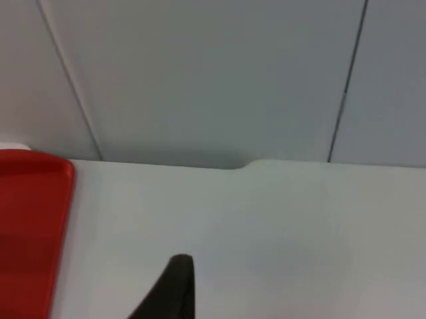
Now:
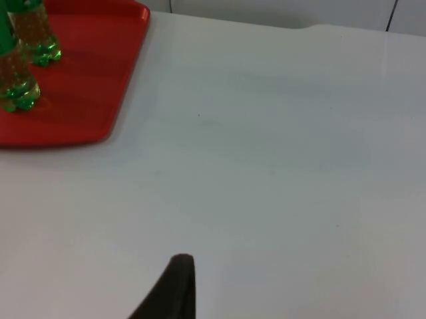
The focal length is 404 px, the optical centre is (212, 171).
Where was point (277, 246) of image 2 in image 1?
out of view
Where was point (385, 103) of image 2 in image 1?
[338, 271]
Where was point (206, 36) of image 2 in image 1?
[140, 191]
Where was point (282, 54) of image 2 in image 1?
[224, 208]
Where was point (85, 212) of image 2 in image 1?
out of view
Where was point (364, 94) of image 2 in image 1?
[316, 260]
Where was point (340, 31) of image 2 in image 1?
[281, 168]
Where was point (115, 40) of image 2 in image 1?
[38, 210]
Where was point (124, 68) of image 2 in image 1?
[50, 254]
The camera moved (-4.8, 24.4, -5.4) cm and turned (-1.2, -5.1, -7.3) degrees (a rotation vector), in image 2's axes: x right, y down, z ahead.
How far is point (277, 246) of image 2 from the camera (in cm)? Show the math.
Match in image 1: out of view, so can't triangulate
Estimated depth ≈ 43.6 cm
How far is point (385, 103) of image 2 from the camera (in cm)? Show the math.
Match in image 1: (338, 271)
Lens distortion: small
Without the rotation = (338, 271) rotated by (1.2, 5.1, 7.3) degrees = (364, 283)
Disparity in y = 283 - 103 = 180 px
Pixels from centre = 283 - 171 = 112 px
Depth = (focal length · move down - pixels from centre · move ahead) / disparity = (404 · 24.4 - 112 · (-5.4)) / 180 = (9857.6 - (-604.8)) / 180 = 10462.4 / 180 = 58.1 cm
